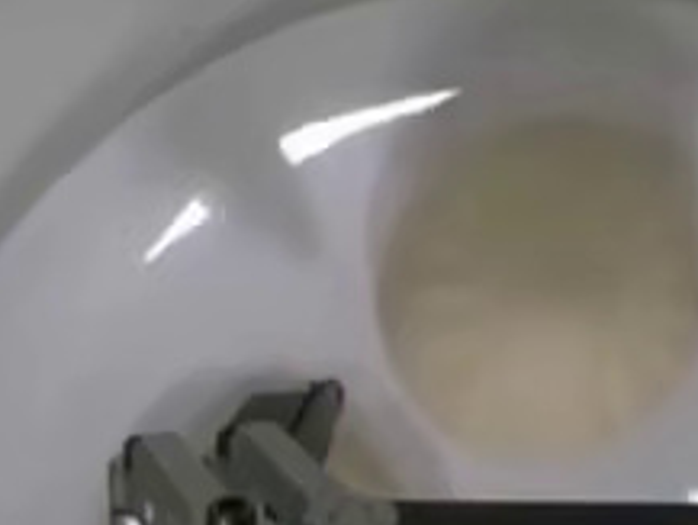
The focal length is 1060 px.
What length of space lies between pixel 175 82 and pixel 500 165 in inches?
3.53

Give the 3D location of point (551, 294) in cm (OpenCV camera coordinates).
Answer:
(5.3, 0.8, 27.0)

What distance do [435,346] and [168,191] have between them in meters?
0.078

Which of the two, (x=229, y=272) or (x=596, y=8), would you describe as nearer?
(x=596, y=8)

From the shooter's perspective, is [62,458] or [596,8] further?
[62,458]

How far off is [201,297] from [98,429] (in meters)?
0.042

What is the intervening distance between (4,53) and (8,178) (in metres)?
0.034

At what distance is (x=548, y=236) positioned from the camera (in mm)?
268

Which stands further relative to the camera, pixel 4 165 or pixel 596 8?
pixel 4 165

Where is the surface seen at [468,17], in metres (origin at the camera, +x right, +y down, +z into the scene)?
(0.029, -0.060, 0.255)

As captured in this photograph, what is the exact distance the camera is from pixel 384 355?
0.277 metres

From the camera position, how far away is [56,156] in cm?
29.0

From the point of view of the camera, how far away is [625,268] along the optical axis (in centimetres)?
26.7

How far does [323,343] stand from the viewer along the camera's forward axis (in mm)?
278

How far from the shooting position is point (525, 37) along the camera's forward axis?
10.01 inches

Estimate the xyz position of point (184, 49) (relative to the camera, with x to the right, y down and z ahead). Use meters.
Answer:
(-0.043, -0.057, 0.285)

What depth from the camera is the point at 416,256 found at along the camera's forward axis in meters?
0.273

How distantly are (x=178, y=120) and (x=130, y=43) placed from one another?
0.115 ft

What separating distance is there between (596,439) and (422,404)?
46 millimetres

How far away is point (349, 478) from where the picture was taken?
0.914 feet

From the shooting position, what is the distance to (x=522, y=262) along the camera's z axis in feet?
0.886
